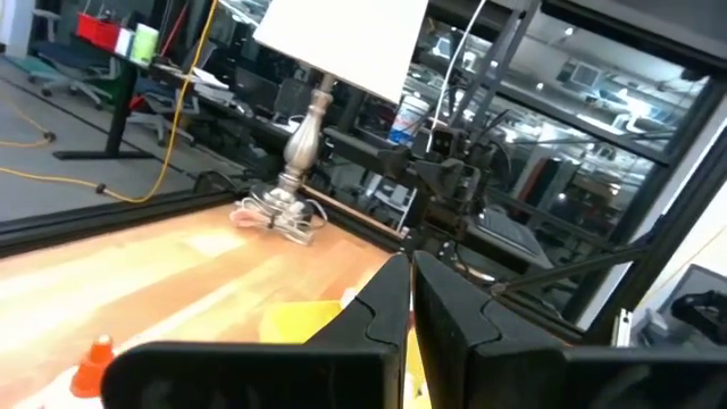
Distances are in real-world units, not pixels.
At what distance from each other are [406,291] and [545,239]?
10.046 feet

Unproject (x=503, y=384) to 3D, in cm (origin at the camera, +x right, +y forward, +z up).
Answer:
(1.7, 4.4, -2.1)

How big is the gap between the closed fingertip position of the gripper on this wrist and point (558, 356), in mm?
76

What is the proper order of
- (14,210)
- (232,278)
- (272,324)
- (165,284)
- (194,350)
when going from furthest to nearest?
1. (14,210)
2. (232,278)
3. (165,284)
4. (272,324)
5. (194,350)

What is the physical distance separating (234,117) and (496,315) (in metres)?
2.13

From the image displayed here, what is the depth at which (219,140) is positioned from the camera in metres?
2.87

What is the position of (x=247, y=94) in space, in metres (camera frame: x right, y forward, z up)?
(-0.698, 2.135, 0.659)

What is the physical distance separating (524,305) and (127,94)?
2.43m

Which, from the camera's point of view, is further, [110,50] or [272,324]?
[110,50]

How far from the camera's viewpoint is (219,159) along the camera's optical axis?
298.0 centimetres

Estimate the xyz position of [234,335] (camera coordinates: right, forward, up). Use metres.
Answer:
(-0.132, 0.364, -0.127)

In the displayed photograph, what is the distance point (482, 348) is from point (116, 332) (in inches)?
13.98

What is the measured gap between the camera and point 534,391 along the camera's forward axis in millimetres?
38

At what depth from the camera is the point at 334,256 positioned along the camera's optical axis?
25.37 inches

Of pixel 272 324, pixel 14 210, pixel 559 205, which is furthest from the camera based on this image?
pixel 559 205

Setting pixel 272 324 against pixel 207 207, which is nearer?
pixel 272 324

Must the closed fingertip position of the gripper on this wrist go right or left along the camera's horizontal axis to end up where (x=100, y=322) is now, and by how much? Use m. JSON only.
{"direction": "left", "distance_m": 0.240}

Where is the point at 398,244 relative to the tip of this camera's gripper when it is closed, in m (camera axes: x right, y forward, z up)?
(0.057, 0.684, -0.060)

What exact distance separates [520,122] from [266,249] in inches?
102.86

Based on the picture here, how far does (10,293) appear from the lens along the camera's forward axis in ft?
1.00

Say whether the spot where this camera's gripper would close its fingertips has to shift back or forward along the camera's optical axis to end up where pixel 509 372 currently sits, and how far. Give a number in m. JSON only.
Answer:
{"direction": "back", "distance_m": 0.066}

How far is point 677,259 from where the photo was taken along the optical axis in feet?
2.08

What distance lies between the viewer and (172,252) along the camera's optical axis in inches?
17.78

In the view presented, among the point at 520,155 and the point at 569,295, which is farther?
the point at 520,155

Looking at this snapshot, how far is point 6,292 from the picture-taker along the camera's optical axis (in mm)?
303

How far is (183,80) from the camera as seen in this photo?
1960mm

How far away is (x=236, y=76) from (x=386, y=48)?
5.741 ft
